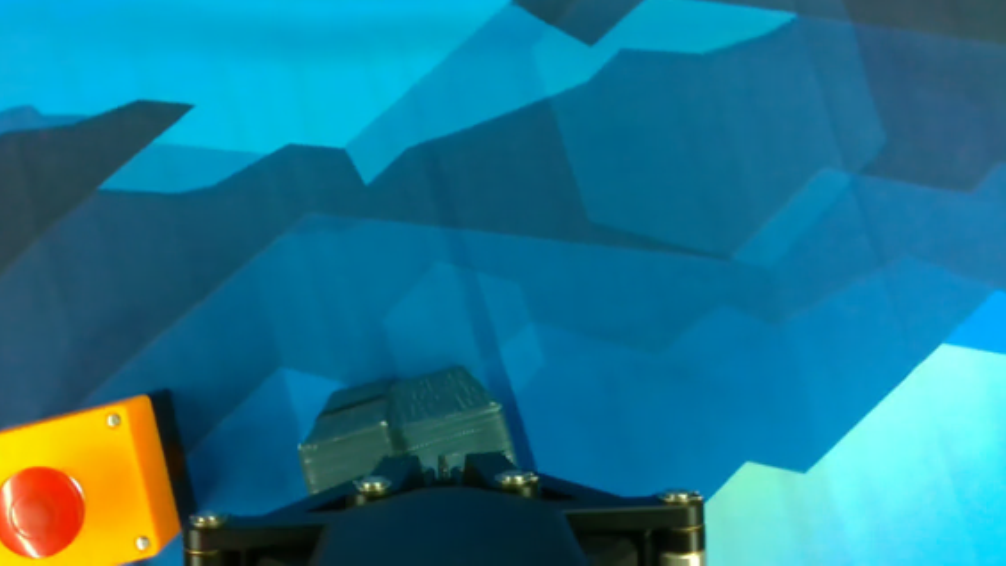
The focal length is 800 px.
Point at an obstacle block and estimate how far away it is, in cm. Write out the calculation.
Pixel: (406, 424)
Edges: (300, 449), (501, 411)
Size in pixels = √((501 - 300)² + (449 - 411)²) = 205 px
Actual size ≈ 7.5 cm
Depth = focal length × actual size / size in pixels = 800 × 7.5 / 205 = 29.3 cm
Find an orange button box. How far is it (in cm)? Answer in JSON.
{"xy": [68, 477], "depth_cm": 36.4}
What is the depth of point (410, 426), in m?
0.298
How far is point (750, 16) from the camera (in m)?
0.449
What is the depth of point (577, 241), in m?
0.448
